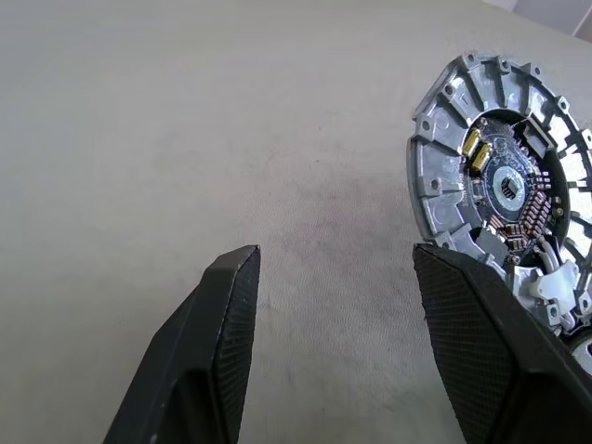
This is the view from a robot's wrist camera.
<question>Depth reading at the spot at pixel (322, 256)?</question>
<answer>173 millimetres.</answer>
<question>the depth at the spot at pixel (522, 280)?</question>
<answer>I'd estimate 115 millimetres.</answer>
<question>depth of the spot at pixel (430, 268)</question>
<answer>About 100 millimetres.</answer>
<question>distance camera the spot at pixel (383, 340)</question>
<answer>I'd say 150 millimetres.</answer>
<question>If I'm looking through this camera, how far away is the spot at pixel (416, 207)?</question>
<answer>Approximately 109 millimetres.</answer>
